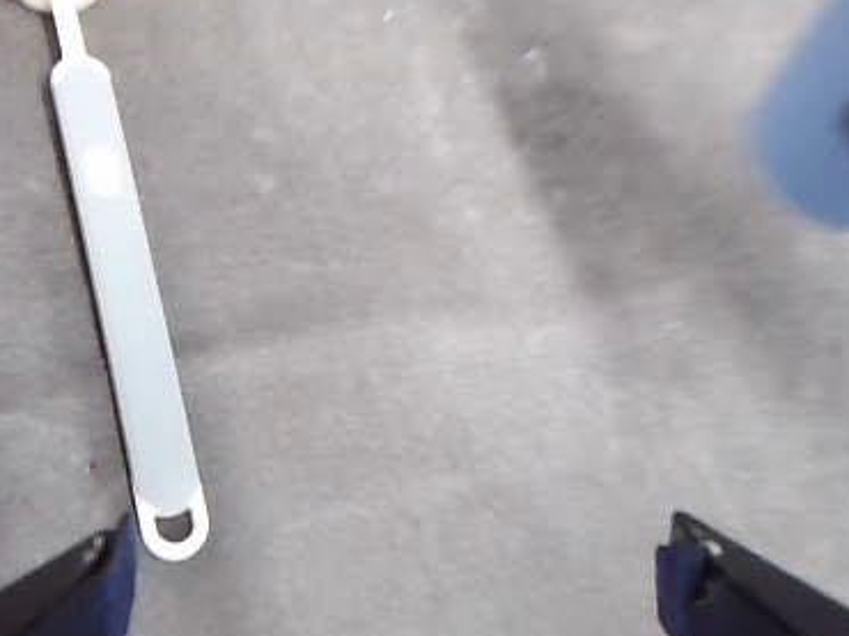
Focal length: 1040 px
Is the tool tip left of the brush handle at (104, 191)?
Nope
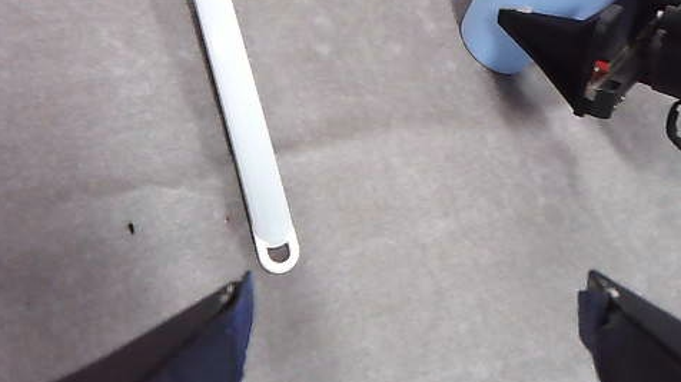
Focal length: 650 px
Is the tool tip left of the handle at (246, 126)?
Nope
